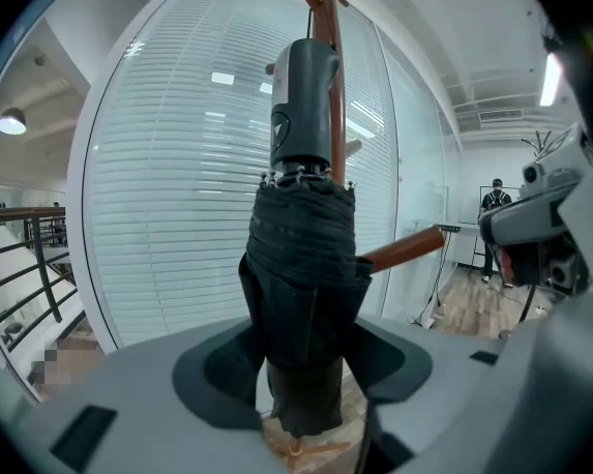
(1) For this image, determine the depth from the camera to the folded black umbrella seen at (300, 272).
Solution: 7.0 cm
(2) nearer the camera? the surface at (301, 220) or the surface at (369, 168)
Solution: the surface at (301, 220)
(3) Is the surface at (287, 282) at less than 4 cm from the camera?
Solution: no
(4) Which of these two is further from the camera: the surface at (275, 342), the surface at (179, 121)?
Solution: the surface at (179, 121)
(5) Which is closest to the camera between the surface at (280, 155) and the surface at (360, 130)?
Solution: the surface at (280, 155)
